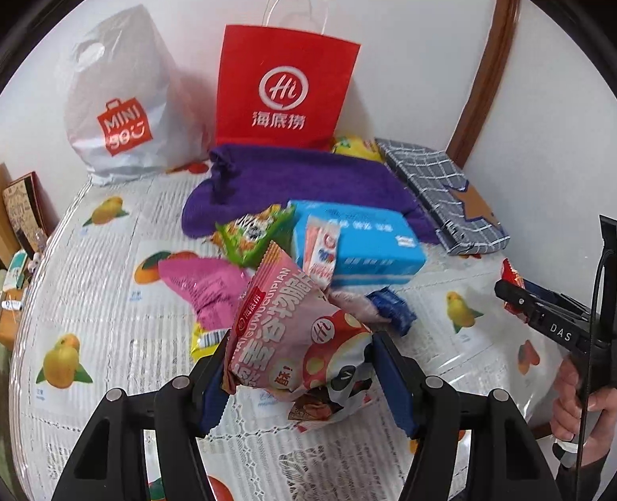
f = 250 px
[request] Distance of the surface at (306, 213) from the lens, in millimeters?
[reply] 260 mm
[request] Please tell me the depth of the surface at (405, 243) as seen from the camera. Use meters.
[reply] 0.267 m
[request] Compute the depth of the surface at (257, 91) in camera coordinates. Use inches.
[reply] 13.8 in
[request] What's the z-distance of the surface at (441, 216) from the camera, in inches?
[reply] 15.0 in
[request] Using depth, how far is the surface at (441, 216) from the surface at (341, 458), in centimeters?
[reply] 38.9 cm
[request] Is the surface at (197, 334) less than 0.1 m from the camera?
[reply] no
